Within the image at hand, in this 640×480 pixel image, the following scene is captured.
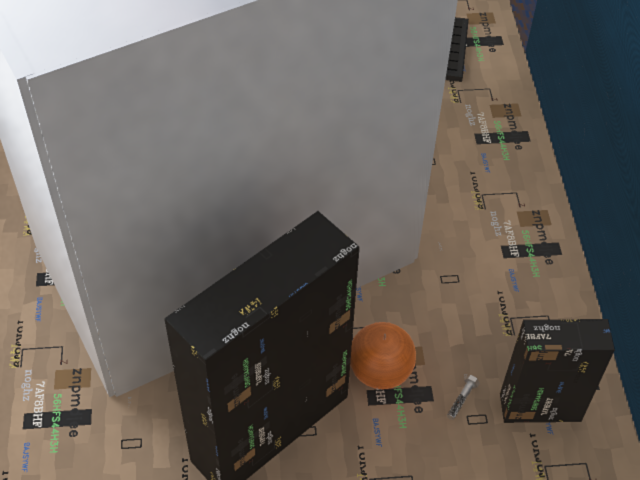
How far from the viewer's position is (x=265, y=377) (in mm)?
1039

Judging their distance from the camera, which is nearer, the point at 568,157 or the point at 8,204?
the point at 8,204

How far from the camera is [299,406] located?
1.151m

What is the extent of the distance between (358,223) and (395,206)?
1.98 inches

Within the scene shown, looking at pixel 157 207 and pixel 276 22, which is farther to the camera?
pixel 157 207

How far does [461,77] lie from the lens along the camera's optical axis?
1.553 metres

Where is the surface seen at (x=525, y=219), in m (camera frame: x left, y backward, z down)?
(-0.275, -1.408, -0.027)

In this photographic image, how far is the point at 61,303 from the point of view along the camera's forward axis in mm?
1313

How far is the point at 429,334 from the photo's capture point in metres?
1.296

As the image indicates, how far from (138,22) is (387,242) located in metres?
0.516

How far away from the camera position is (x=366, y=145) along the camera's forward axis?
44.09 inches

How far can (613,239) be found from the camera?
195.3 cm

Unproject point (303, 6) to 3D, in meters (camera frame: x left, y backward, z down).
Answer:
(0.014, -0.920, -0.204)

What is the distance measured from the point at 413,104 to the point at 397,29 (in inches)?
4.72

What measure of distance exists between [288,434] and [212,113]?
1.324 ft

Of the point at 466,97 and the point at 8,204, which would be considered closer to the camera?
the point at 8,204

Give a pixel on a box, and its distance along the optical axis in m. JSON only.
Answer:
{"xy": [266, 349], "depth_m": 1.000}

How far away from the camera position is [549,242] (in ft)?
4.544
